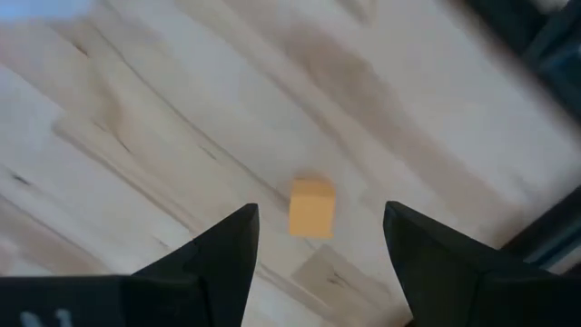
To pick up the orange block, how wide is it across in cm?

2.9 cm

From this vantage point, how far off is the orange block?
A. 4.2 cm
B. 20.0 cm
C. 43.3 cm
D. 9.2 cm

B. 20.0 cm

